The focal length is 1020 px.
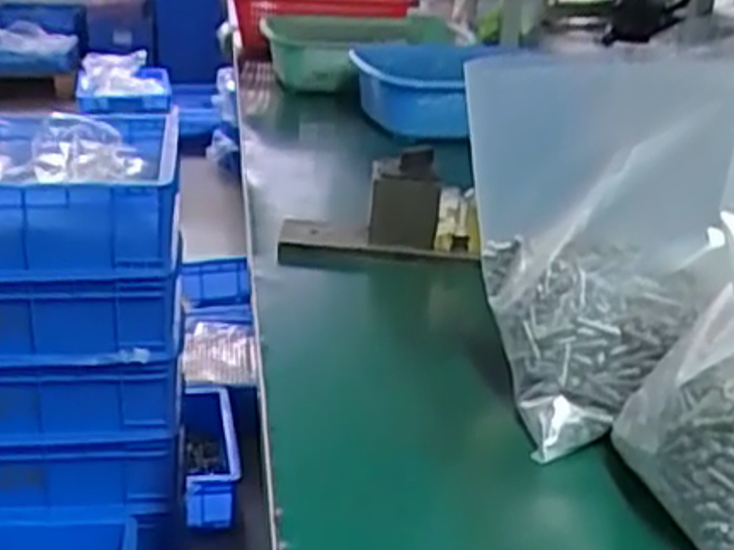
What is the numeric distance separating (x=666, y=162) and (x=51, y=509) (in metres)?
0.88

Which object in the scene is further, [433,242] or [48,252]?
[48,252]

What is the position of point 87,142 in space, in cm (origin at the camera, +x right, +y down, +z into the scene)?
(-31.1, -14.8, 112.1)

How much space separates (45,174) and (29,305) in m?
0.17

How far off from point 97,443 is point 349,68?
0.52 meters

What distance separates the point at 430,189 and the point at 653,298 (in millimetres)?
236

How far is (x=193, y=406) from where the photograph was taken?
1.81 meters

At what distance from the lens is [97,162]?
113.0 centimetres

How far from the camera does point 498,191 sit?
0.62 metres

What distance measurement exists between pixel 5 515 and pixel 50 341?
0.757 ft

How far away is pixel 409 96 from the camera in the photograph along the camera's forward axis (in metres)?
1.19

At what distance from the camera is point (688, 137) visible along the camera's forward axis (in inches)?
20.98

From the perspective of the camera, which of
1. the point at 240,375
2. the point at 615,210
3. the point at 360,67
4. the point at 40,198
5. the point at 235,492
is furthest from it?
the point at 240,375

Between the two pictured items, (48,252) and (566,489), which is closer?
(566,489)

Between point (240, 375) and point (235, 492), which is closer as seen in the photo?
point (235, 492)

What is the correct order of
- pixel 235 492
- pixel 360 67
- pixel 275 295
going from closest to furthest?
pixel 275 295 → pixel 360 67 → pixel 235 492

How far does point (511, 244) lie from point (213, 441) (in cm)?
126.7

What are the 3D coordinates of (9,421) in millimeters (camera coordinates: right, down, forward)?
(-406, 167, 1136)

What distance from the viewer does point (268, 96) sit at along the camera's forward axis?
1.39 m

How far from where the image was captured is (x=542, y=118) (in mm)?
574

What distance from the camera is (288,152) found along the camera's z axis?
1267mm

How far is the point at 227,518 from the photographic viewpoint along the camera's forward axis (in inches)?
64.84

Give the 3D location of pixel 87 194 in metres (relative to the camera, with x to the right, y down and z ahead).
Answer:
(-0.287, -0.082, 1.032)
